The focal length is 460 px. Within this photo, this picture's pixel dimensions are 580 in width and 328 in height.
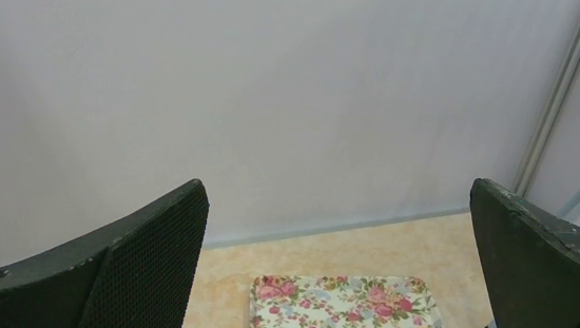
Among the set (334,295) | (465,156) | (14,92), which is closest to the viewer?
(14,92)

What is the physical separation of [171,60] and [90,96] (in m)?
0.119

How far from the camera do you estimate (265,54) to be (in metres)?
0.693

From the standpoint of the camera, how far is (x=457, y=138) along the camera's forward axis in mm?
918

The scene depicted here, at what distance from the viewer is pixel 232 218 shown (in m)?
0.837

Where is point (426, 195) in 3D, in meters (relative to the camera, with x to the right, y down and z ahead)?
(0.299, 0.069, 0.977)

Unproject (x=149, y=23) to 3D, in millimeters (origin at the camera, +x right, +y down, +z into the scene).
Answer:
(-188, -189, 621)

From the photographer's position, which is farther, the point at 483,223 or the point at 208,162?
the point at 208,162

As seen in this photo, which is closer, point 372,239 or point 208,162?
point 208,162

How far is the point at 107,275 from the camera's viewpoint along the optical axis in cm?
9.0

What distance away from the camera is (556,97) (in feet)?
3.023

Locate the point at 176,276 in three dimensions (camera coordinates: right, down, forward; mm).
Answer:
(-29, 30, 126)

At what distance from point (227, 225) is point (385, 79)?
15.07 inches

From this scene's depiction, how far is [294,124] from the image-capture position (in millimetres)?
777

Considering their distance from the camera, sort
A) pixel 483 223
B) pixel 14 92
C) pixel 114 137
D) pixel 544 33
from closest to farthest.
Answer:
pixel 483 223 → pixel 14 92 → pixel 114 137 → pixel 544 33

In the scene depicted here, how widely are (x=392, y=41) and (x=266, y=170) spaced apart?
31.0 centimetres

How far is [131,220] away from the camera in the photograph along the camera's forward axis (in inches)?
4.45

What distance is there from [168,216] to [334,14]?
0.630 metres

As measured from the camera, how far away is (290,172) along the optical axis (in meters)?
0.825

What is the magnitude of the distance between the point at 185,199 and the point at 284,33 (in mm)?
589

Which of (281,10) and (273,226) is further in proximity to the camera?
(273,226)

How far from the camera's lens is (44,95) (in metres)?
0.632

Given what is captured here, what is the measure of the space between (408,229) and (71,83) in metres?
0.654
